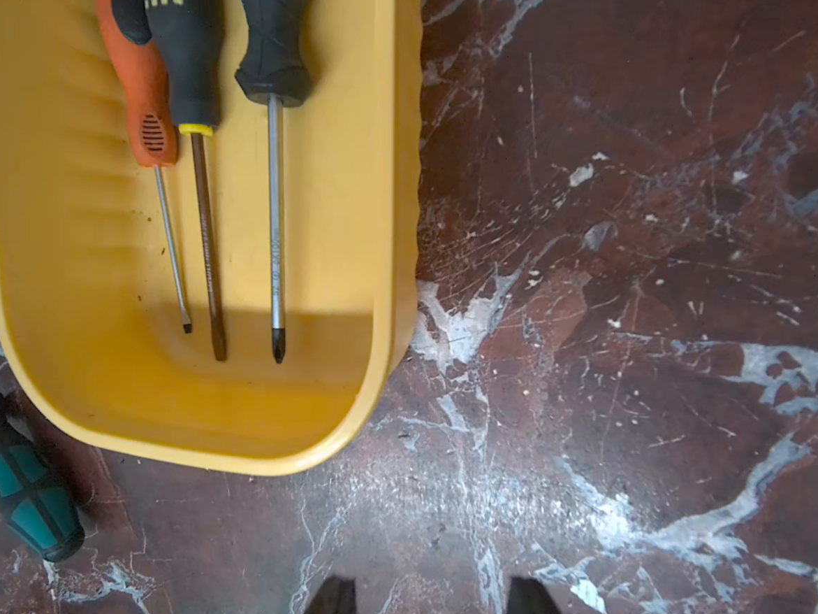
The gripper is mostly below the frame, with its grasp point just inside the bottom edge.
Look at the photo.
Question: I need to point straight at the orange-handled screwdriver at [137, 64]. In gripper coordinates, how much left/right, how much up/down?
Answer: 125 millimeters to the left, then 91 millimeters up

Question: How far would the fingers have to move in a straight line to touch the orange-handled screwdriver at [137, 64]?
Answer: 224 millimeters

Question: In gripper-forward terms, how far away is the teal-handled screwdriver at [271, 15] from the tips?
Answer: 139 millimeters

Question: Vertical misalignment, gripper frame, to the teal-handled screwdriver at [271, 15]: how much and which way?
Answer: 106 millimeters up

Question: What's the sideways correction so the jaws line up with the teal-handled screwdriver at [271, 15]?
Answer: 59 millimeters to the left

